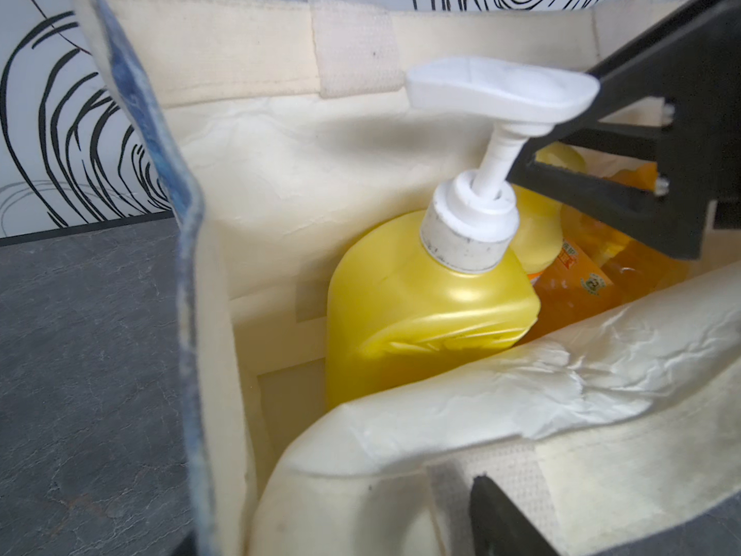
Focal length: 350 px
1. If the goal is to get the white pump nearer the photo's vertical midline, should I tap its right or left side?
right
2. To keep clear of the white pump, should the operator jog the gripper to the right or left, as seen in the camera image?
left
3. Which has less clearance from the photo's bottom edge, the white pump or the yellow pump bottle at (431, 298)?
the yellow pump bottle
